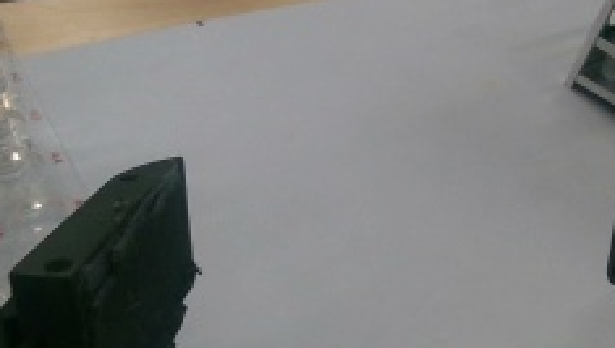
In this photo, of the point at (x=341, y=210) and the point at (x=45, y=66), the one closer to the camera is the point at (x=341, y=210).
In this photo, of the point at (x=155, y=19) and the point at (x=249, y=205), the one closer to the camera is the point at (x=249, y=205).
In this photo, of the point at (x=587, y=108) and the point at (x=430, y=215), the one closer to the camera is the point at (x=430, y=215).
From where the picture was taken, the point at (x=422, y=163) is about 32.0cm away.
